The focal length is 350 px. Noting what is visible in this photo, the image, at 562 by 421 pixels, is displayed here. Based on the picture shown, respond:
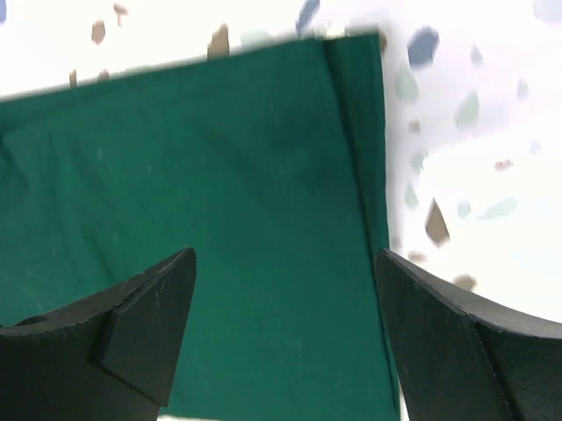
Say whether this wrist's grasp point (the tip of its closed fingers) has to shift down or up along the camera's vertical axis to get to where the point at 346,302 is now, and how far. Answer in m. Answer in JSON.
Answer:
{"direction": "down", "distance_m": 0.038}

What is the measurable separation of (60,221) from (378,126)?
0.226 metres

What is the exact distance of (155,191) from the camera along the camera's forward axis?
215 mm

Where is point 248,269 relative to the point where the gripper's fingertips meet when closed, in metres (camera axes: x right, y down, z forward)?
(-0.025, 0.017, 0.078)

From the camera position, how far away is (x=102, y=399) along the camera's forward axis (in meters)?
0.074

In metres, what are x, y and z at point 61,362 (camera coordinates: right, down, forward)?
(-0.040, 0.026, 0.060)

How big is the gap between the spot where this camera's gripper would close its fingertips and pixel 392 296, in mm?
48

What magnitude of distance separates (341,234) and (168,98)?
0.122 meters

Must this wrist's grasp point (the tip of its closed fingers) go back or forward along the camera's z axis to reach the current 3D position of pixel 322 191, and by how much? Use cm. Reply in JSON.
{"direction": "forward", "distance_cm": 4.2}

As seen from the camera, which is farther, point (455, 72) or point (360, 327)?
point (360, 327)

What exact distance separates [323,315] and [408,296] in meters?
0.133

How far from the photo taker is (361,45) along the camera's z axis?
0.509ft

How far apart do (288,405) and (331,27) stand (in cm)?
27.6

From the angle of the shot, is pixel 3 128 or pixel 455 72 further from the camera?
pixel 3 128

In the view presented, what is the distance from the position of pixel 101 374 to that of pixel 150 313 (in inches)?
1.04

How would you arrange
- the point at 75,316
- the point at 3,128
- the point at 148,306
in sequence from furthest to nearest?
the point at 3,128
the point at 148,306
the point at 75,316

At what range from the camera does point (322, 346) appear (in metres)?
0.245

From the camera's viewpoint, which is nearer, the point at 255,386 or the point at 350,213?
the point at 350,213

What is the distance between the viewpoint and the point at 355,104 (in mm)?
168

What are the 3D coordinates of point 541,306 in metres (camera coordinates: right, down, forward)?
(0.147, 0.053, 0.198)

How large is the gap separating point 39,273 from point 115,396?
0.824ft

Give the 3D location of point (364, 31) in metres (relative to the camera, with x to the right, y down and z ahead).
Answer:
(0.034, -0.083, 0.153)

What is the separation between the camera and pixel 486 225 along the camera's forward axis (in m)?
0.183

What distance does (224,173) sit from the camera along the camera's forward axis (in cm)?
19.9

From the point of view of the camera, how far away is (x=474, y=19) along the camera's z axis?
0.469 feet

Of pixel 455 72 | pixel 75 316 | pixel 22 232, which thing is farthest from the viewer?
pixel 22 232

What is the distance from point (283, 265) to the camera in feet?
0.721
